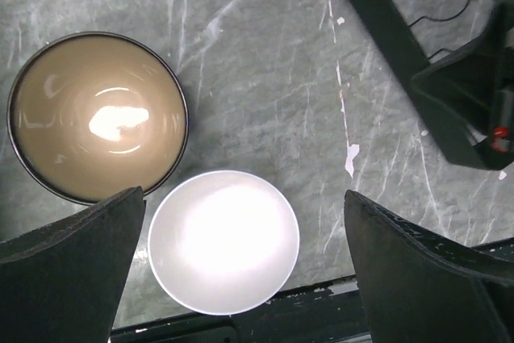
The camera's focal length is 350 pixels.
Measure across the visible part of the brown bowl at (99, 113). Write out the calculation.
Physical span ~ 12.2 cm
Edge pixels: (8, 131), (184, 100)
Apparent span = sqrt((184 - 8)**2 + (131 - 100)**2) = 179 px
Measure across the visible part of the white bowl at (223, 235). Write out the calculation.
Physical span ~ 11.8 cm
Edge pixels: (148, 242), (298, 242)
Apparent span = 298 - 148 = 150 px
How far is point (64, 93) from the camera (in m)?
0.26
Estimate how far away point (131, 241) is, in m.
0.14
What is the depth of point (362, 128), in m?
0.35
